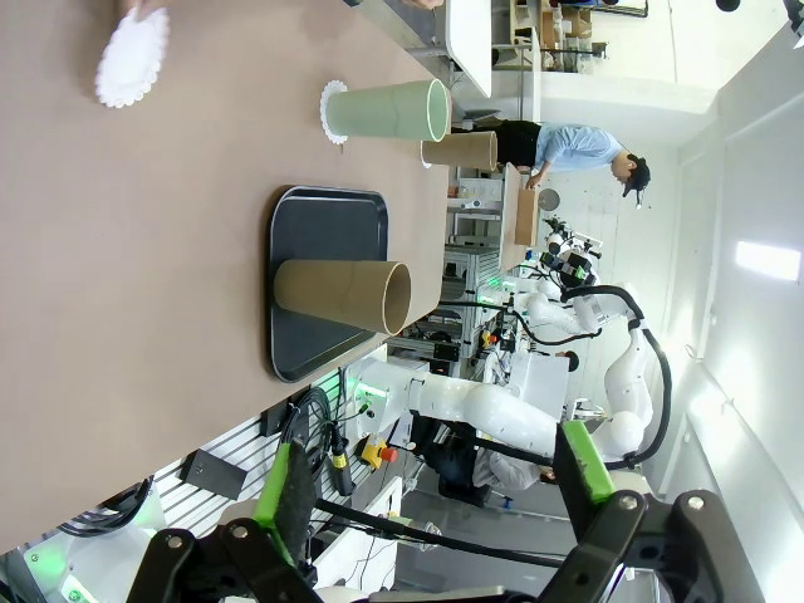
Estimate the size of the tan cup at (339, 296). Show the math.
True span ≈ 17.0 cm
Edges: (274, 295), (409, 298)
Apparent span = √((409 − 274)² + (298 − 295)²) = 135 px
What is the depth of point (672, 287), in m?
4.431
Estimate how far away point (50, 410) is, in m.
0.285
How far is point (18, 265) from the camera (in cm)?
25.0
